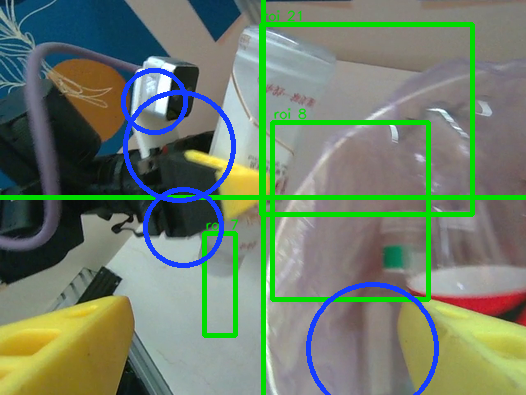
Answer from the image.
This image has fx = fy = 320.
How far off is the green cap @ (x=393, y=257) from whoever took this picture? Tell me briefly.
26 cm.
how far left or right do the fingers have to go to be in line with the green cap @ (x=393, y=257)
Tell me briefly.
Roughly 10 cm right.
